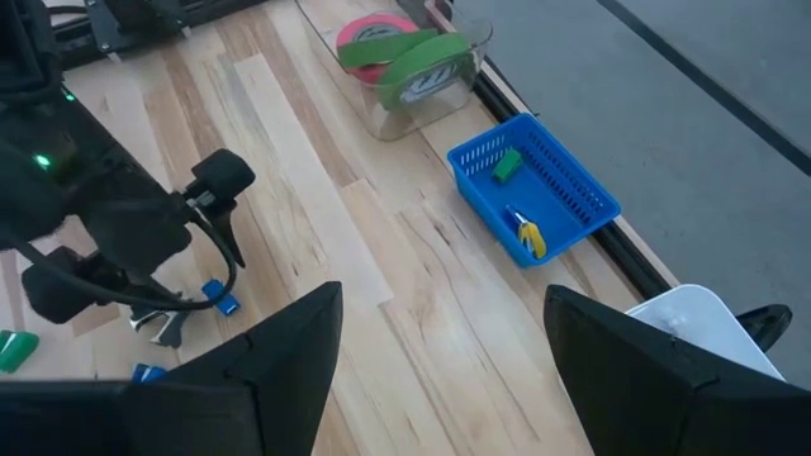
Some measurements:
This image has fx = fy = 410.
(1) What is the position of the tape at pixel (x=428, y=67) relative to the gripper's fingertip point, as x, y, z in millimeters with camera axes x right, y down, z forward?
Solution: (13, -189, 323)
